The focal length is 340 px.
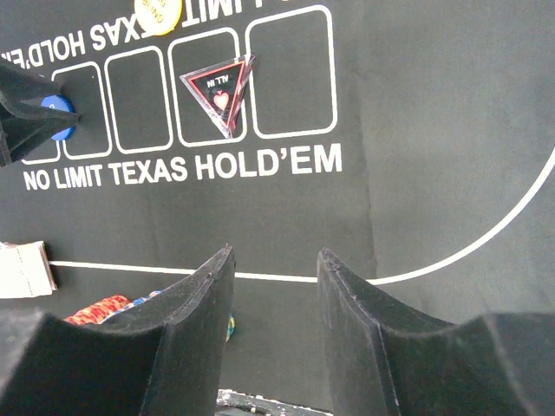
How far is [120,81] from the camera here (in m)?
0.33

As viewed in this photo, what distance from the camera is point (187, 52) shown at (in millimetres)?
301

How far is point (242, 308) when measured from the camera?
0.33m

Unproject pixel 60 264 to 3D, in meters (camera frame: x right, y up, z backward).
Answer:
(-0.273, -0.067, -0.421)

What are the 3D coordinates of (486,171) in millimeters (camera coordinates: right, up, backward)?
(146, 28, -235)

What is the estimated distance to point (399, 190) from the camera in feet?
0.85

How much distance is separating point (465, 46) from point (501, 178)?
0.09 meters

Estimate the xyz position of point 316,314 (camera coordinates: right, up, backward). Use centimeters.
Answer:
(3.4, -9.2, -30.6)

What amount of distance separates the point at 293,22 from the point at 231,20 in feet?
0.18

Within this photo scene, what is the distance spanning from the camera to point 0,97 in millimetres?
253

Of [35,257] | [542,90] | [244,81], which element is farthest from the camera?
[35,257]

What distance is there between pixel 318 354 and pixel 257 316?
2.65 inches

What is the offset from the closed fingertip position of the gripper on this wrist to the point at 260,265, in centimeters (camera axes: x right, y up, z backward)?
(-1.5, -3.1, -16.7)

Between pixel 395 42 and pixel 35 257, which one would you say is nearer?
pixel 395 42

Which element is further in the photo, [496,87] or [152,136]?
[152,136]

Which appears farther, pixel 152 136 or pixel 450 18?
pixel 152 136

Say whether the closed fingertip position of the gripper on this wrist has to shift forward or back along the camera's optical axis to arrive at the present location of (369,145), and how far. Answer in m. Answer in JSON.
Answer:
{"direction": "forward", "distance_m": 0.111}

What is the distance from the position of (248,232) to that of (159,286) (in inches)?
5.12

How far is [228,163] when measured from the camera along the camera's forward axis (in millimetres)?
308

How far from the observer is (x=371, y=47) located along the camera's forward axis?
0.25 meters

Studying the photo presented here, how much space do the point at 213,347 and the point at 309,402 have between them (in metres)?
0.27

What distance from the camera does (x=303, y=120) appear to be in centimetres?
27.5

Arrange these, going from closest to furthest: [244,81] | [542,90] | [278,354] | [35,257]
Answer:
[542,90], [244,81], [278,354], [35,257]

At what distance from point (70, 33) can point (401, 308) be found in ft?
1.35

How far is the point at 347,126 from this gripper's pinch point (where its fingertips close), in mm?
153

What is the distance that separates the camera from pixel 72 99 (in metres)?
0.36

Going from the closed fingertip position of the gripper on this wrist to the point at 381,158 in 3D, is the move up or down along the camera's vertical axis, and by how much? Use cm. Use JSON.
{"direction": "up", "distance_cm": 6.0}
